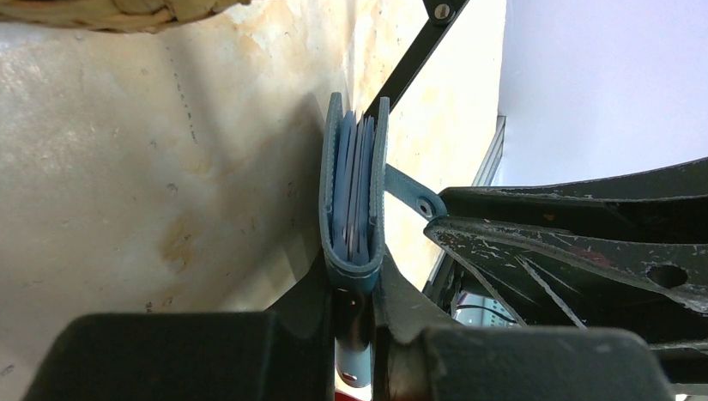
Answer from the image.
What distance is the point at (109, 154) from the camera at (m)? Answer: 0.081 m.
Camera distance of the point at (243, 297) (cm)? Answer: 12.7 cm.
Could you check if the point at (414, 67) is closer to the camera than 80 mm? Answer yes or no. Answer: No.
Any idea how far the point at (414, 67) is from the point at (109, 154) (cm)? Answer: 12.0 cm.
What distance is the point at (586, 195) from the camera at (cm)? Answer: 14.1 cm.
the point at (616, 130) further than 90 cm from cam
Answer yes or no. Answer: No.
